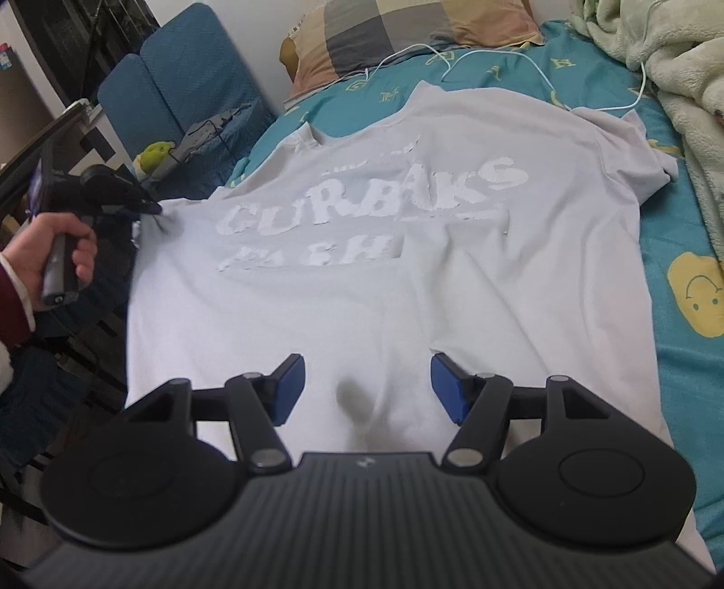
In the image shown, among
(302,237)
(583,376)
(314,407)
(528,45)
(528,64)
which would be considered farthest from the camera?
(528,45)

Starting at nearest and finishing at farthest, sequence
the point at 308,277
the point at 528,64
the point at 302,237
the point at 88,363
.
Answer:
the point at 308,277
the point at 302,237
the point at 528,64
the point at 88,363

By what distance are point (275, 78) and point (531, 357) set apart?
1.350 metres

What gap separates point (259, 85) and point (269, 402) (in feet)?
4.601

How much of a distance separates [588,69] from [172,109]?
1.415 m

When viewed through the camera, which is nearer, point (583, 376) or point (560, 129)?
point (583, 376)

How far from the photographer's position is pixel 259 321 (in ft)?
0.824

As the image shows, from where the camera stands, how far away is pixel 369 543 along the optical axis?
0.123 feet

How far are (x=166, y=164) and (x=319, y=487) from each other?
1151 millimetres

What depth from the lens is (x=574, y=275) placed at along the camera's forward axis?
0.184 m

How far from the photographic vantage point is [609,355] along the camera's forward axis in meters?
0.143

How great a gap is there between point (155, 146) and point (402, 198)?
44.83 inches

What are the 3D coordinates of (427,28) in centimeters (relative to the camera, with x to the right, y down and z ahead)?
(15.6, -65.9, 68.6)

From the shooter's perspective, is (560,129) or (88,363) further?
(88,363)

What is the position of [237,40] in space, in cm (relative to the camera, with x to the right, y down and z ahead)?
(-50.8, -94.0, 99.1)

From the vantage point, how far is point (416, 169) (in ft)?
1.047

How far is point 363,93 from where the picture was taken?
2.039 ft

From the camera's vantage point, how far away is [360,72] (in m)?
0.751

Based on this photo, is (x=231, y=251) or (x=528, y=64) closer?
(x=231, y=251)

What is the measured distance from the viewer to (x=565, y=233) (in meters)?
0.211

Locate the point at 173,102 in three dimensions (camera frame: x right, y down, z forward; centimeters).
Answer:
(-79.7, -73.7, 107.1)

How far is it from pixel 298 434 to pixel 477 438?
0.147m

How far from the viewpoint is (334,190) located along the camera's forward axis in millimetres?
354
